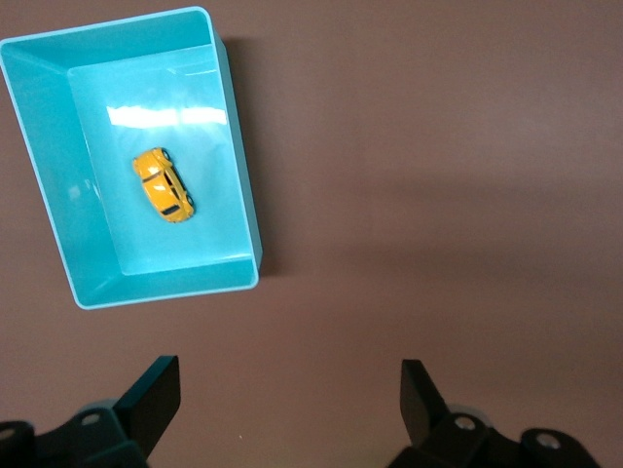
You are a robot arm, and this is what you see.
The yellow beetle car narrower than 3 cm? No.
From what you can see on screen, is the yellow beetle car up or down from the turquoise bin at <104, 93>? Down.
